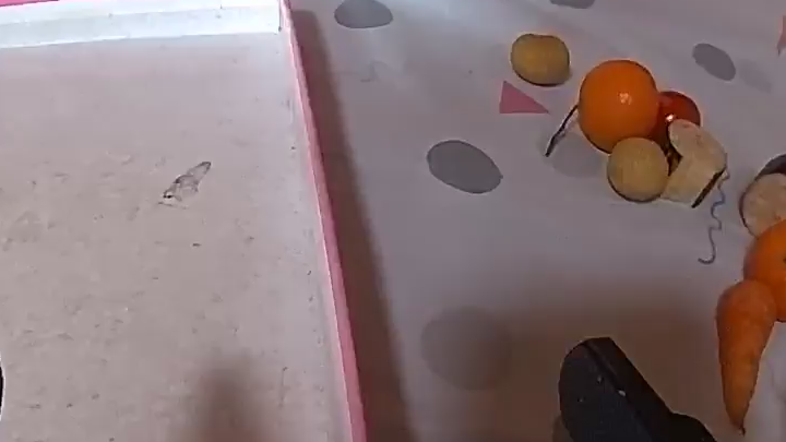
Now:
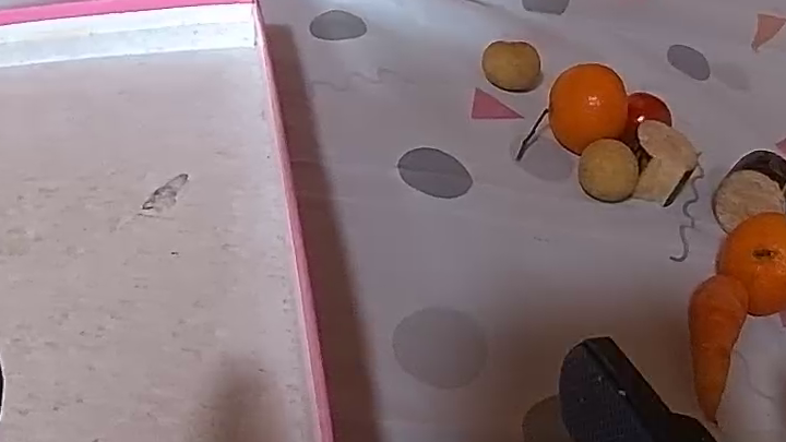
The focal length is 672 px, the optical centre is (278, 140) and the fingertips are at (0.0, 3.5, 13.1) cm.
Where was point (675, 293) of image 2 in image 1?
[702, 296]
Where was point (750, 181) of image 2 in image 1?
[778, 185]
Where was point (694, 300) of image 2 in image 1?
[721, 304]
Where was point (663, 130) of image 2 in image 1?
[692, 130]
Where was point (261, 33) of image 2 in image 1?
[287, 18]
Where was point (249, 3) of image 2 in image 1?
out of view
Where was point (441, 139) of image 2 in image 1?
[469, 132]
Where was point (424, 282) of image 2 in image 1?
[452, 280]
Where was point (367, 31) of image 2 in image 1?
[393, 19]
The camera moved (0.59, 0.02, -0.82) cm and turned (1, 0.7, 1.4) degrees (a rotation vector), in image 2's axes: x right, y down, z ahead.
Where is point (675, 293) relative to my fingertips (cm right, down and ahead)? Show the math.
Same point in image 1: (702, 296)
Lens distortion: too large to triangulate
Estimated depth ≈ 21.7 cm
Right of the camera ≈ 15.0 cm
Down from the camera ≈ 5.8 cm
Offset = (right, down, depth) - fingertips = (15.0, 5.8, 21.7) - (0.0, 3.5, 13.1) = (15.0, 2.3, 8.6) cm
If I closed now, would that point be between the fingertips? no
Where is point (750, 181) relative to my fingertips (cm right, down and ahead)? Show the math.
Same point in image 1: (778, 185)
Lens distortion: too large to triangulate
Estimated depth ≈ 23.0 cm
Right of the camera ≈ 19.7 cm
Down from the camera ≈ 1.7 cm
Offset = (right, down, depth) - fingertips = (19.7, 1.7, 23.0) - (0.0, 3.5, 13.1) = (19.7, -1.8, 9.9) cm
If I closed now, would that point be between the fingertips? no
